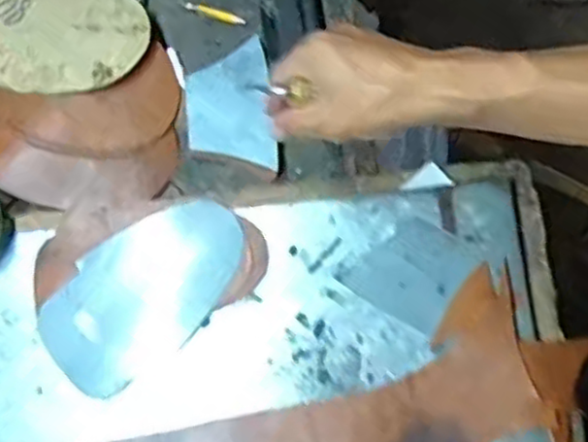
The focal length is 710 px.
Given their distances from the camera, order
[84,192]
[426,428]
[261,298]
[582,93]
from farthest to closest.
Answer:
[84,192] > [261,298] > [426,428] > [582,93]

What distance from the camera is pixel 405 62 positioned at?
430 mm

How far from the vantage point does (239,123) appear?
601 millimetres

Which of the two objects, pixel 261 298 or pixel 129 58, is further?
pixel 129 58

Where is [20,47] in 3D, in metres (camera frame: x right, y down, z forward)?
(-0.242, -0.154, 0.638)

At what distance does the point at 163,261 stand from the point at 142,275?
19 mm

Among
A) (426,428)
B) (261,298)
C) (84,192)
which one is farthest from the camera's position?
(84,192)

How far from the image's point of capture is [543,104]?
398 millimetres

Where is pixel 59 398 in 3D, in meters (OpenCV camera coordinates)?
(-0.167, 0.127, 0.505)

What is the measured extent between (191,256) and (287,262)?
2.85 inches

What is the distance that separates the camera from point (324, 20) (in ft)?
2.116

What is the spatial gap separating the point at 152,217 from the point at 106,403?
0.466ft

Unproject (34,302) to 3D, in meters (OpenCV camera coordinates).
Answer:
(-0.197, 0.062, 0.540)

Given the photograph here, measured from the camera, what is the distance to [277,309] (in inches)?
20.33

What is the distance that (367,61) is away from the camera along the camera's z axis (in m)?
0.435

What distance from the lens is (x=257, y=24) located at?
64.6 centimetres

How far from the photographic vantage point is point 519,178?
1.740 feet

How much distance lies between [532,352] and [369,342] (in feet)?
0.362

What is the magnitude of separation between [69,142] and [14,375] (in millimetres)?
194

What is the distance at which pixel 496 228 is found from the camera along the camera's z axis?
509 millimetres

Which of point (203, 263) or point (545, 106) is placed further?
point (203, 263)

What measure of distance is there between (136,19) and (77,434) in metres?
0.360

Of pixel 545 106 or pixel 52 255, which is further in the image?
pixel 52 255
